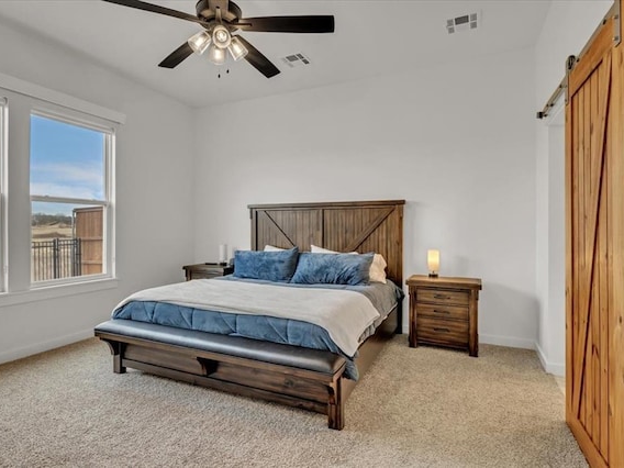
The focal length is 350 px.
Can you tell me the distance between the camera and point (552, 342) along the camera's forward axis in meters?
3.07

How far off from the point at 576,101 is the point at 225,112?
452 cm

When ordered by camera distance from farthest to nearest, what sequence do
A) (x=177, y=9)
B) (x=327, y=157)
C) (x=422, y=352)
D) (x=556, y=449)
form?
(x=327, y=157) > (x=422, y=352) > (x=177, y=9) > (x=556, y=449)

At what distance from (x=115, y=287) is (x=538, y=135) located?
16.9 ft

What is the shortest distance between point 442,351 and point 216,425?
7.81ft

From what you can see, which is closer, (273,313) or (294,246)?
(273,313)

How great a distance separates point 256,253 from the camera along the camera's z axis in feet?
14.0

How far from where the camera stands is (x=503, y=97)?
3812 millimetres

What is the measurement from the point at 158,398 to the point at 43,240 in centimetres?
237

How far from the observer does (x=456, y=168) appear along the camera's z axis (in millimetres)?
4013

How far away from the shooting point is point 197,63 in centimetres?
407

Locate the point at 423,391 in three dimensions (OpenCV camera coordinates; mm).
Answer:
(865, 1223, 2699)

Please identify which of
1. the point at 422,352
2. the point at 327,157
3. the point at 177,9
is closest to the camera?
the point at 177,9

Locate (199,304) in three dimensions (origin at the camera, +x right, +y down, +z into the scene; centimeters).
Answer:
(-89, 56, 275)

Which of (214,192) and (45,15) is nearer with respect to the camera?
(45,15)

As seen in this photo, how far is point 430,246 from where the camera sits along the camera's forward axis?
4122 millimetres

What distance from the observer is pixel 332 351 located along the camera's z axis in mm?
2274

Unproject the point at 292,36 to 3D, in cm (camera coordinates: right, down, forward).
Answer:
(-19, -196, 345)

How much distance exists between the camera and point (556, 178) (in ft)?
10.1

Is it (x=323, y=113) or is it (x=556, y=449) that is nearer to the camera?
(x=556, y=449)

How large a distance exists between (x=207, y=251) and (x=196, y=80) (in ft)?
8.14

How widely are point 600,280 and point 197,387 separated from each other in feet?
9.04

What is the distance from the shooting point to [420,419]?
7.58 ft
